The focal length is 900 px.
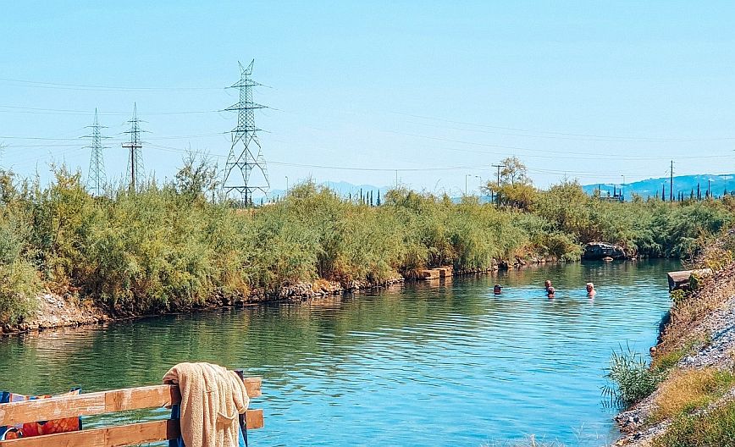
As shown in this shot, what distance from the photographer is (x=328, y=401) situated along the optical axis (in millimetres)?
21078

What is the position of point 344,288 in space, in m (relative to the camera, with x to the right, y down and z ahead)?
(-1.33, 3.71, 51.62)

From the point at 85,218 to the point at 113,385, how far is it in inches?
625

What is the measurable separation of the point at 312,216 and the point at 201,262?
1492 centimetres

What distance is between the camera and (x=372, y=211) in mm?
61094

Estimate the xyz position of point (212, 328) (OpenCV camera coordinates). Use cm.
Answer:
(-597, 404, 3481)

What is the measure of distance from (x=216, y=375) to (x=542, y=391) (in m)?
14.2

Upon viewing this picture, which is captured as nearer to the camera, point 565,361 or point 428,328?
point 565,361

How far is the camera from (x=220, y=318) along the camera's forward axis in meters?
38.0

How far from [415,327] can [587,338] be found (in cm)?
679

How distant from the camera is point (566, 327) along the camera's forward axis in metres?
33.9

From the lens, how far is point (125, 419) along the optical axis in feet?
62.2

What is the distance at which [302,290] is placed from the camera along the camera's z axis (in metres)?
47.6

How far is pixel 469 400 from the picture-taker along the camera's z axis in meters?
21.1

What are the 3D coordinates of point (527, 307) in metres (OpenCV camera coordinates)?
(7.29, 3.83, 40.97)

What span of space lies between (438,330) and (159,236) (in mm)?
13066

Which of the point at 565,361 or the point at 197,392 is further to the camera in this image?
the point at 565,361

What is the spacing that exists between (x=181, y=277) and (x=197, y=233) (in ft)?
13.0

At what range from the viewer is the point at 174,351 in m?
28.8

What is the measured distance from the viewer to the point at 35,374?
24109 millimetres

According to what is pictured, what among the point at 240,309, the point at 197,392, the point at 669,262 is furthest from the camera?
the point at 669,262

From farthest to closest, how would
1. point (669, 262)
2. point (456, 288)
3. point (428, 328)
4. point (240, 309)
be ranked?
point (669, 262) > point (456, 288) > point (240, 309) > point (428, 328)
